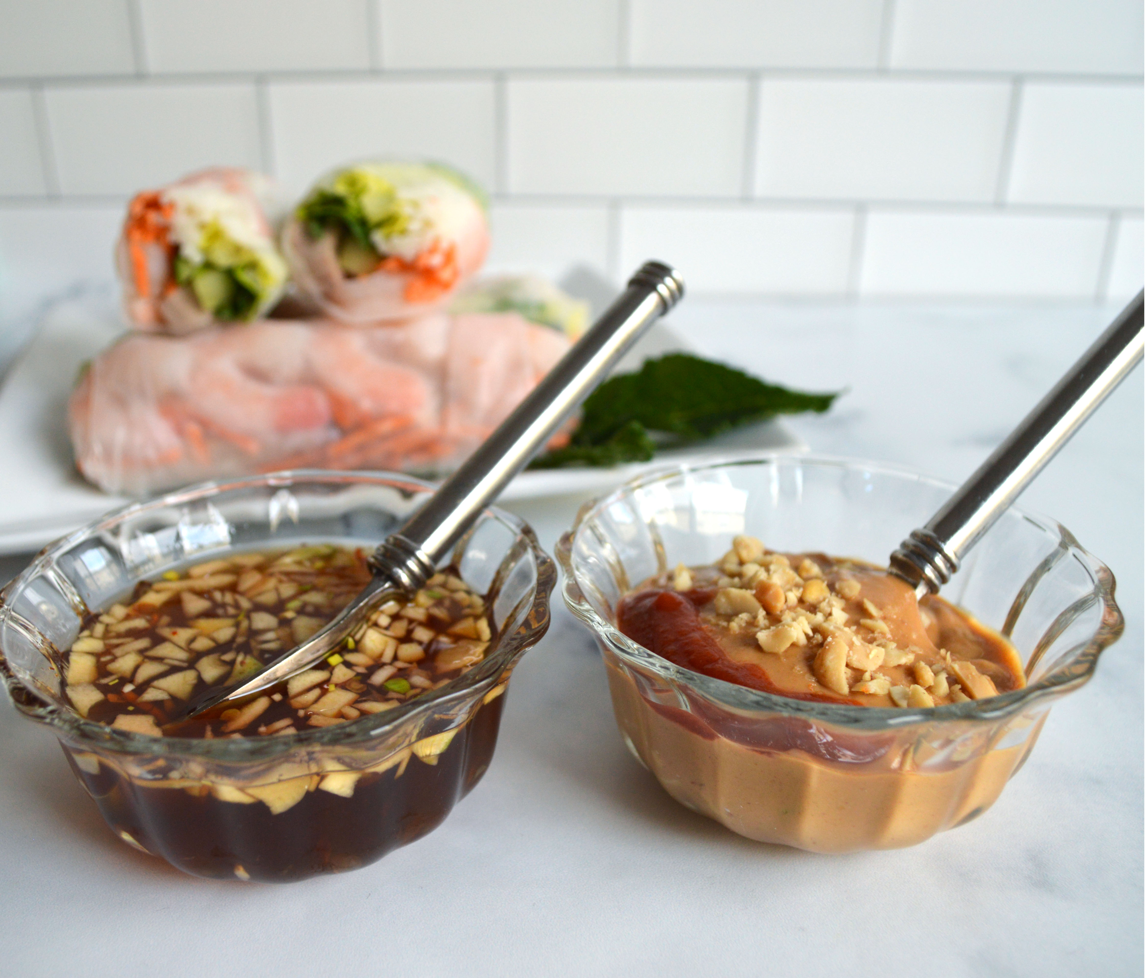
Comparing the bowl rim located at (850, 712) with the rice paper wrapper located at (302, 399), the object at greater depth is the rice paper wrapper.
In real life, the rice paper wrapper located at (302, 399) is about 14.7 cm long.
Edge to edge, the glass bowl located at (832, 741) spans 9.8 cm.
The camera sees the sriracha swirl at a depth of 29.8 cm.
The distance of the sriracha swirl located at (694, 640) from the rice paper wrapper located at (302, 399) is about 19.1 cm.
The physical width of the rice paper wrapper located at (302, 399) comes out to 4.2 cm.
